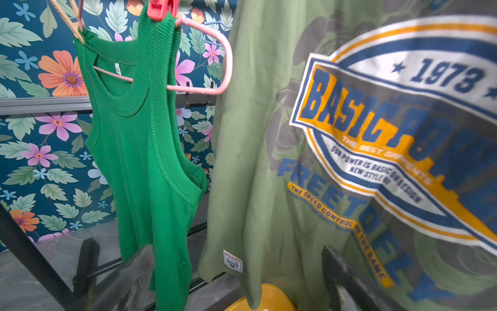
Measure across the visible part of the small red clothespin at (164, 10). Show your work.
Real size ≈ 2.4 cm
Edges: (147, 10), (177, 10)
Size in pixels = 177 - 147 = 30 px
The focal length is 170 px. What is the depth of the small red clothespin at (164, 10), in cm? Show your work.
Distance = focal length * real size / size in pixels = 170 * 2.4 / 30 = 13.6 cm
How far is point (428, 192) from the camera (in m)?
0.147
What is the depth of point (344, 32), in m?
0.159
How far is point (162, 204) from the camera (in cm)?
24.0
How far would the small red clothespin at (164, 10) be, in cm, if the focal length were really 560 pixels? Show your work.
Distance = focal length * real size / size in pixels = 560 * 2.4 / 30 = 44.8 cm
